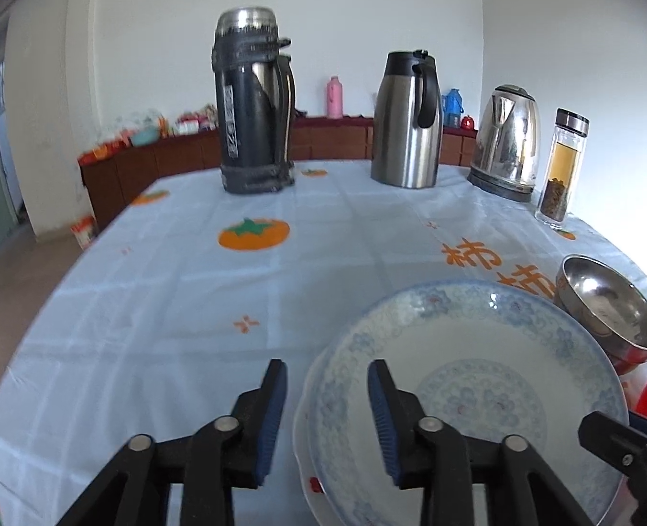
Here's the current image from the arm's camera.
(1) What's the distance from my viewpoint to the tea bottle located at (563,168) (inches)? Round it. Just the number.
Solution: 14
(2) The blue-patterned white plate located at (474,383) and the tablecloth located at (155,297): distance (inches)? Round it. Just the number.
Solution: 11
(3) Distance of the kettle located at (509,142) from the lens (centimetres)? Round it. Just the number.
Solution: 48
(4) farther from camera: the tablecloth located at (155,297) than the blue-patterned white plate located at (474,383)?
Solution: Yes.
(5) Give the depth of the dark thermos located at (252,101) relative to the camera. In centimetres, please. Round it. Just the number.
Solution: 40
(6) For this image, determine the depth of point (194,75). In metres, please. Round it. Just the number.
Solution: 1.96
